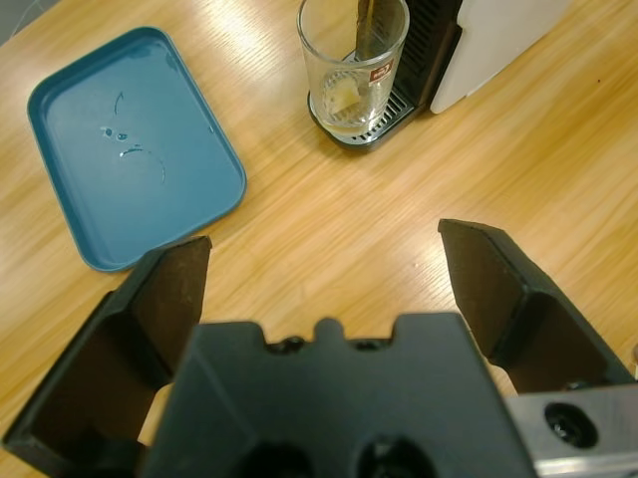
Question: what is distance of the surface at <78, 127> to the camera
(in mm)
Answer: 305 mm or so.

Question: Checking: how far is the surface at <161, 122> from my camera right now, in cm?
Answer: I'd estimate 30.2 cm.

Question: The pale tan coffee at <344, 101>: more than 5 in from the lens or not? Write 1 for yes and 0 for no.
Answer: 1

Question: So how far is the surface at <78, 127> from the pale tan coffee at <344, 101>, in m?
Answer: Roughly 0.286 m.

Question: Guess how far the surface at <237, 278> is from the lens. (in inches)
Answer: It's about 10.8 in away.

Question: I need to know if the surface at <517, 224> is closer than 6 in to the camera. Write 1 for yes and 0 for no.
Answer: 0

